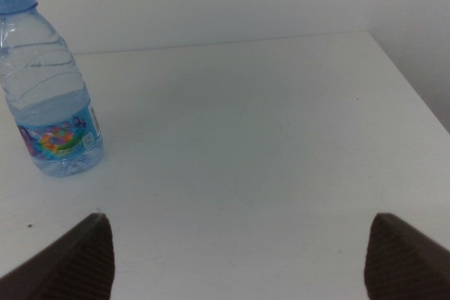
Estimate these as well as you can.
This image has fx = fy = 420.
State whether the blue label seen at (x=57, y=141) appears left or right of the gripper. Left.
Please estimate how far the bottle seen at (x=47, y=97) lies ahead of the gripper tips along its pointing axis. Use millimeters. 225 mm.
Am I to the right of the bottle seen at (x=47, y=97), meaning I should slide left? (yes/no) Yes.
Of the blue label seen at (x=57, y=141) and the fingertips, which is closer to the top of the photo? The blue label seen at (x=57, y=141).
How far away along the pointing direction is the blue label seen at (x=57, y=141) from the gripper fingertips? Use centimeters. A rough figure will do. 23 cm.
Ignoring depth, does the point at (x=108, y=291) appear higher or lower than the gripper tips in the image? Lower.
